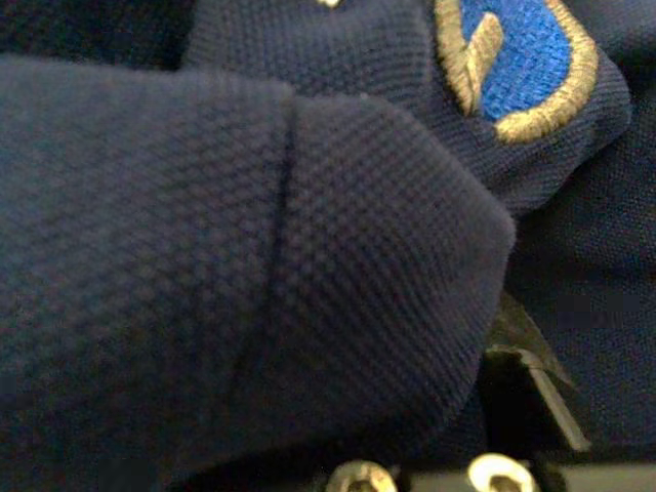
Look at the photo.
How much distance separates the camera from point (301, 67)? Roughly 57 mm.
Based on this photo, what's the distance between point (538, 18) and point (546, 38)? Roughly 4 mm.
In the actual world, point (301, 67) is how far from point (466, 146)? Roughly 28 mm.
